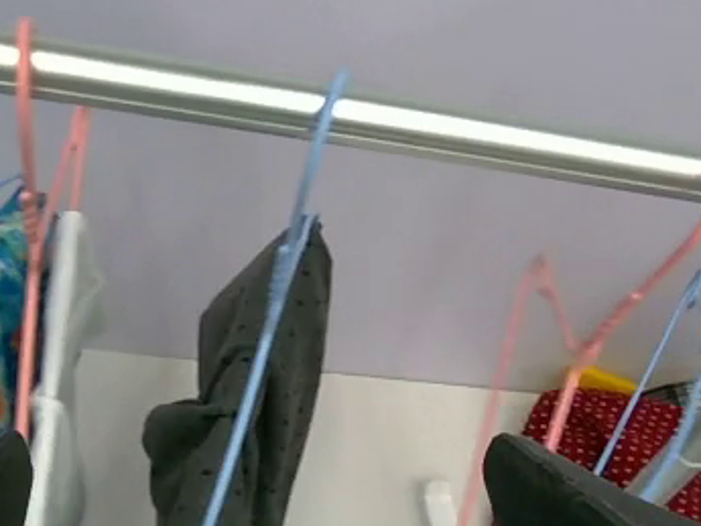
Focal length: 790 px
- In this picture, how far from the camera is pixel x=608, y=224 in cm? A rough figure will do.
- about 77 centimetres
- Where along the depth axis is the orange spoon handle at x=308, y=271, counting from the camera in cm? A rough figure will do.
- I can't answer that: there isn't an orange spoon handle in the photo.
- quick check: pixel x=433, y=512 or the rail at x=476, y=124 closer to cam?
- the rail at x=476, y=124
